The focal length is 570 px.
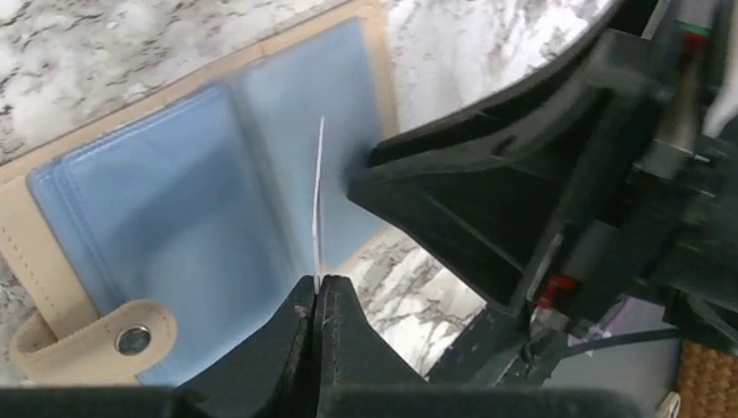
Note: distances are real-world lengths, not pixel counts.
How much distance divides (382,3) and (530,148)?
0.351ft

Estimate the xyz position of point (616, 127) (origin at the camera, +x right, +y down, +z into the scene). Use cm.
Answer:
(6.0, -2.0, 14.1)

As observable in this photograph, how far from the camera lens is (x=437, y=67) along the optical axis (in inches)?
10.72

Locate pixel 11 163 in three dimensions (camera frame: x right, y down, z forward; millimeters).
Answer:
(-97, -12, 149)

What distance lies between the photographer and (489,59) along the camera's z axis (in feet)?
0.993

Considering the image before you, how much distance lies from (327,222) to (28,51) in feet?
0.405

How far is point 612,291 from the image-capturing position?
0.171 metres

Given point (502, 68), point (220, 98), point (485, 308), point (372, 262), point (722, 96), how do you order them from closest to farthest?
point (722, 96)
point (220, 98)
point (372, 262)
point (502, 68)
point (485, 308)

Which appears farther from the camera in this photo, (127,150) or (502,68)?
(502,68)

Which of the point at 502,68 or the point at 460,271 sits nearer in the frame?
the point at 460,271

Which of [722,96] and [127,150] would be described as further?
[127,150]

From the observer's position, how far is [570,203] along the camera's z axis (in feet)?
0.526

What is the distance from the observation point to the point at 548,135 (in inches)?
6.06

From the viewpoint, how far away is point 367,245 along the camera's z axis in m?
0.260

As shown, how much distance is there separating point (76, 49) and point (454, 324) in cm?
25.1

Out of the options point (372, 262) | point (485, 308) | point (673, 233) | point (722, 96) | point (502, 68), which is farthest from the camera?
point (485, 308)

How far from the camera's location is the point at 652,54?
13.9 cm

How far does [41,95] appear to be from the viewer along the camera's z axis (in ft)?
0.497

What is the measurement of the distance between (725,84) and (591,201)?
42 millimetres

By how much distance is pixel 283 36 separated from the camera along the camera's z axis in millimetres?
203

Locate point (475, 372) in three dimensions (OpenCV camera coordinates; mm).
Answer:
(68, 106, 368)

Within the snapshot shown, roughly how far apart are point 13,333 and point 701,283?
0.197m

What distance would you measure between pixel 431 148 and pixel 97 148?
0.118 m
